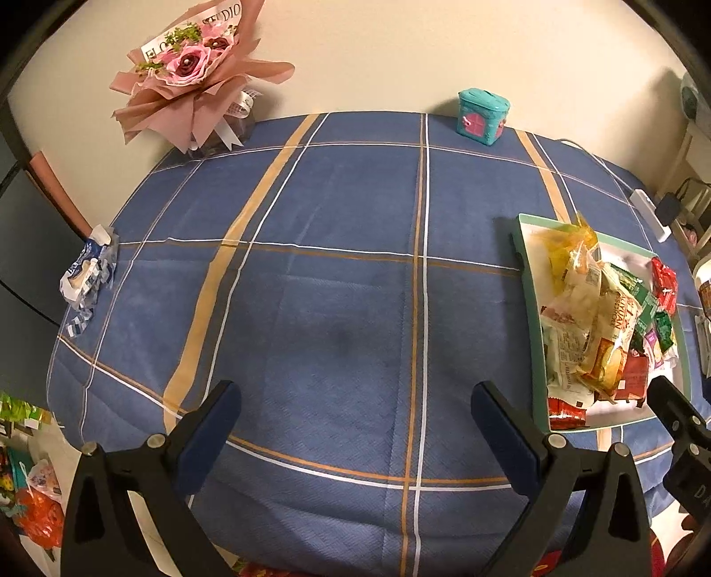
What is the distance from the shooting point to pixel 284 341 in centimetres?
24.2

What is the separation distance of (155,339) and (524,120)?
729 mm

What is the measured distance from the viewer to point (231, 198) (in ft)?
1.165

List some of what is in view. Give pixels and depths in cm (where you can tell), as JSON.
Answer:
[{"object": "teal box", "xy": [482, 116], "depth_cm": 32.7}, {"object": "tray", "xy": [529, 284], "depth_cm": 22.3}, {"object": "crumpled blue-white wrapper", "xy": [89, 275]}, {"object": "pink flower bouquet", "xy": [196, 76]}]

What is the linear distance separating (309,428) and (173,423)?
0.470 feet

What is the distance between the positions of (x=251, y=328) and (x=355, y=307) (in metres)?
0.102

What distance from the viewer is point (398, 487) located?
0.174 metres

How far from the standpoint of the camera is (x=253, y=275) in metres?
0.280

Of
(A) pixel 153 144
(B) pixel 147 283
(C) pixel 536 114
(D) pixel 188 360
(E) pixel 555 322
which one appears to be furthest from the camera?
(A) pixel 153 144

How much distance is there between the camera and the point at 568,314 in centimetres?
19.6

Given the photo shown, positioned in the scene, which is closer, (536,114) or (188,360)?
(188,360)

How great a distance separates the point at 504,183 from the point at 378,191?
0.604ft

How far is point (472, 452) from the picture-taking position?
180 millimetres

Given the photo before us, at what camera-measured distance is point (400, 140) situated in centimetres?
38.0

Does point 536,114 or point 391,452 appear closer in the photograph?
point 391,452

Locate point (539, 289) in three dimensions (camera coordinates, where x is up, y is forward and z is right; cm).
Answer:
(1.6, 23.5, 19.1)

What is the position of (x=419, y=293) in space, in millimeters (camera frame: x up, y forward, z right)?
(11, 252, 61)

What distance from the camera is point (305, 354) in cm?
23.4
